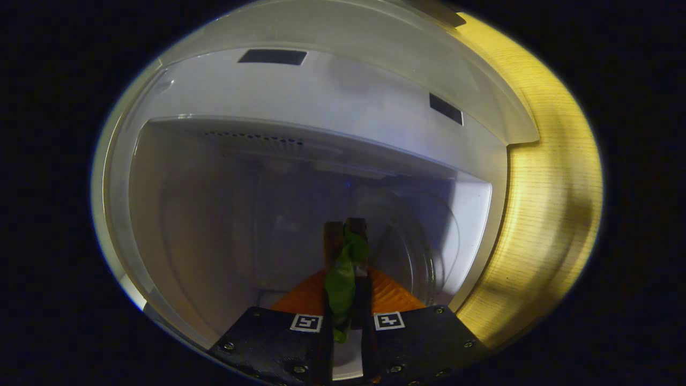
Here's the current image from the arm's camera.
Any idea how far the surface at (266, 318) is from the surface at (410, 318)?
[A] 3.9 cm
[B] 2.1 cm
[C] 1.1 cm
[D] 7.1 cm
[D]
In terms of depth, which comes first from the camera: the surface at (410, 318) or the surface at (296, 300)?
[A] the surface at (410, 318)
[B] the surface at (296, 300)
[A]
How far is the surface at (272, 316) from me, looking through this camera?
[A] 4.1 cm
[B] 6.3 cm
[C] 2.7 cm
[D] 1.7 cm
[B]
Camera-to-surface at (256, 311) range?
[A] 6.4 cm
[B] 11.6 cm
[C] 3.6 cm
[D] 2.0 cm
[A]
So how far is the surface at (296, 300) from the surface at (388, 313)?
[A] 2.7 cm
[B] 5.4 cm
[B]
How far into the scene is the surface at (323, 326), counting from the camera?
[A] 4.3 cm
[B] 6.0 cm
[B]
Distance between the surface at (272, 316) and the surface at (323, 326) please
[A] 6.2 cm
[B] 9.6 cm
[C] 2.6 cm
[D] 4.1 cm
[C]
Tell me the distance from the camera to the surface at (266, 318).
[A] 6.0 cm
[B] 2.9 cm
[A]
